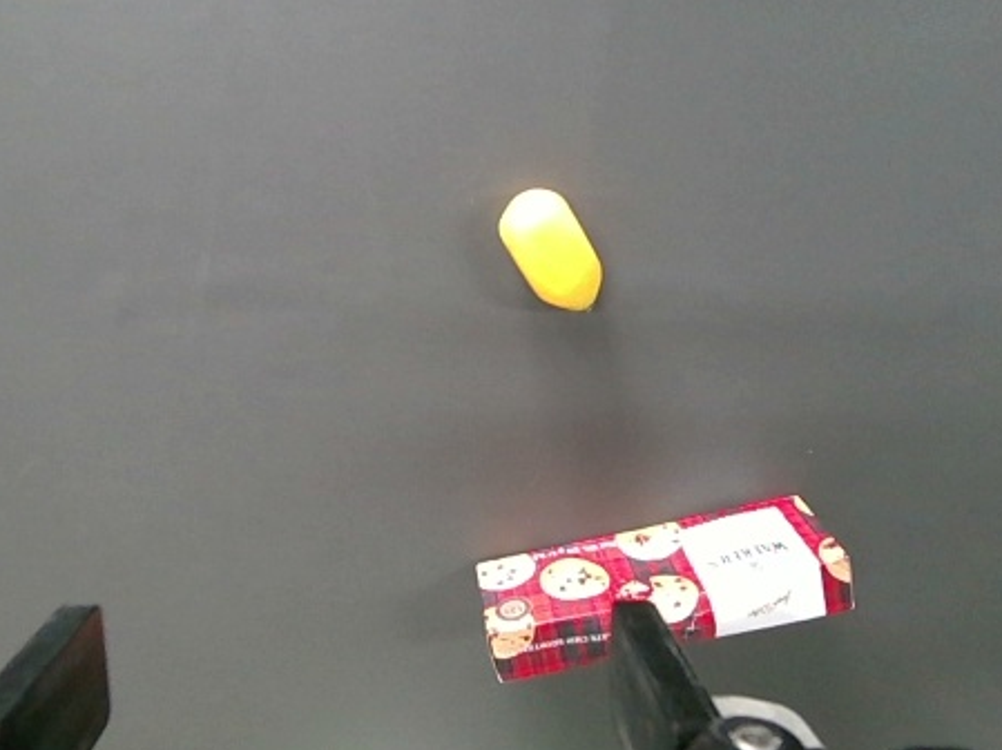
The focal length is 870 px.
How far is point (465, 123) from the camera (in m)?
0.56
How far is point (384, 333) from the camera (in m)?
0.59
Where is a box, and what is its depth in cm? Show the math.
Position in the image: (748, 568)
Opposite edges: (484, 624), (842, 547)
Size in pixels = √((842 - 484)² + (624 - 547)²) = 366 px
Physical size ≈ 25.3 cm
Distance from the camera = focal length · physical size / size in pixels = 870 · 25.3 / 366 = 60.1 cm
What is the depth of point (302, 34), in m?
0.55
